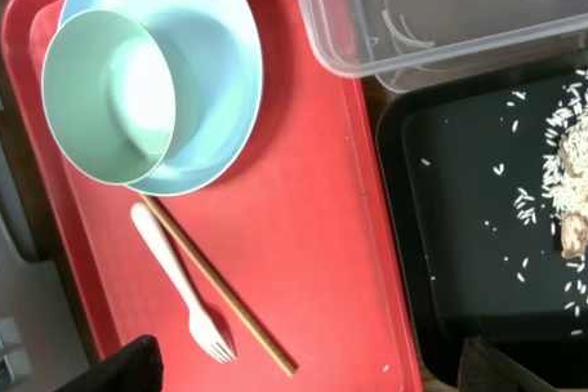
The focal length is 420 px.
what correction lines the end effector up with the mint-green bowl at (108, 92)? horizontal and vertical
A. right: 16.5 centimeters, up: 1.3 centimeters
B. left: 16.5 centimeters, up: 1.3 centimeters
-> B
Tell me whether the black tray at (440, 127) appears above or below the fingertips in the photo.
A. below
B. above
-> B
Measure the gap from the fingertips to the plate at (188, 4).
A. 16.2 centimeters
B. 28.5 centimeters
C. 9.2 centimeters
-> B
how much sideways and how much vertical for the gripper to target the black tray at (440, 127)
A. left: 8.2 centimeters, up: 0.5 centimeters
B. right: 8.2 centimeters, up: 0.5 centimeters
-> B
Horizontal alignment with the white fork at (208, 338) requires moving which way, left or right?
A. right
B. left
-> B
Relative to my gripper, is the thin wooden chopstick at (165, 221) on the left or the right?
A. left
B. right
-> A
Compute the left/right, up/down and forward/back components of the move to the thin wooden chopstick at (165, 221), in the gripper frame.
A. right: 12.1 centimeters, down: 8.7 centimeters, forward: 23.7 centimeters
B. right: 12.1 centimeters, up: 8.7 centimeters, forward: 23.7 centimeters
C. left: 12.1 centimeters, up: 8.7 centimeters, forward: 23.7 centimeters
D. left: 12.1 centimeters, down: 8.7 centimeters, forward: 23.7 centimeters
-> D
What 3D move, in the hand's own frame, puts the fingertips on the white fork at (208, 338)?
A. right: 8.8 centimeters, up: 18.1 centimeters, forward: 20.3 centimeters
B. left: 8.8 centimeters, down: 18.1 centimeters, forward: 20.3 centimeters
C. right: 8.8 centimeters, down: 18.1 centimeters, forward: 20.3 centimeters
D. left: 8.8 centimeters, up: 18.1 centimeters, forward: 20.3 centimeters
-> B
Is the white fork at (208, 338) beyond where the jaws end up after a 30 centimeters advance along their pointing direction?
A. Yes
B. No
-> B
